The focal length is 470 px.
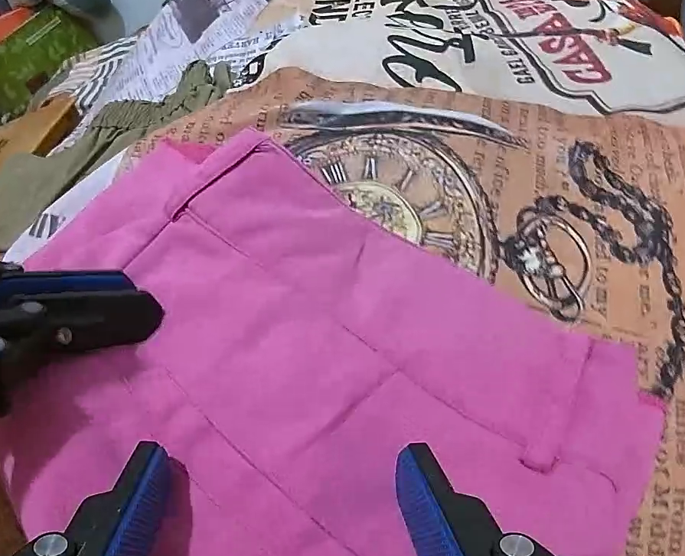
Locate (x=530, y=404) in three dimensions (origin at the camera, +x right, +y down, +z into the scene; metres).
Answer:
(0.058, 0.036, 0.132)

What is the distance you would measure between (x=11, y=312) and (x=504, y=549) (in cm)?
13.1

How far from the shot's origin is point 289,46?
33.1 cm

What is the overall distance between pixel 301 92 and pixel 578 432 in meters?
0.238

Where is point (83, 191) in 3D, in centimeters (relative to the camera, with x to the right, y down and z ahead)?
(-16.1, -6.0, 26.4)

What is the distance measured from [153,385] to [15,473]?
5.6 centimetres

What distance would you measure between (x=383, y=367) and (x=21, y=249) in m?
0.245

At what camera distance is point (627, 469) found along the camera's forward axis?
121 millimetres

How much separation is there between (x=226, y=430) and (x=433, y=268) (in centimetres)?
9.1

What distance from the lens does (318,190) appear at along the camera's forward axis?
7.19 inches

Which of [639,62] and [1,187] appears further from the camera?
[1,187]

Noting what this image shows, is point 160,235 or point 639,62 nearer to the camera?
point 160,235

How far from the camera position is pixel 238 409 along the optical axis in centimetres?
12.8

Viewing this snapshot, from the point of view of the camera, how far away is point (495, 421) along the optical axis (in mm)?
127

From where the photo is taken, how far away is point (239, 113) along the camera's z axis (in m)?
0.263

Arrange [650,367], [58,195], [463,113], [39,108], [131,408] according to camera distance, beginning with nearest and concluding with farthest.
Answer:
[131,408] < [650,367] < [463,113] < [58,195] < [39,108]

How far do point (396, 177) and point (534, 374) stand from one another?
125 millimetres

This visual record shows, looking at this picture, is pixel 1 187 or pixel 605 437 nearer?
pixel 605 437

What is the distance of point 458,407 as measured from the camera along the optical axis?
130mm

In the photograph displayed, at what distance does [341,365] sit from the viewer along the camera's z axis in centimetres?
13.9

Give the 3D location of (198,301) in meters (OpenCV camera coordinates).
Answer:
(-0.048, 0.008, 0.155)

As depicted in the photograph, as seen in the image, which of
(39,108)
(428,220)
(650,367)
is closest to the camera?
(650,367)

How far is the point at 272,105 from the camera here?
0.262 meters
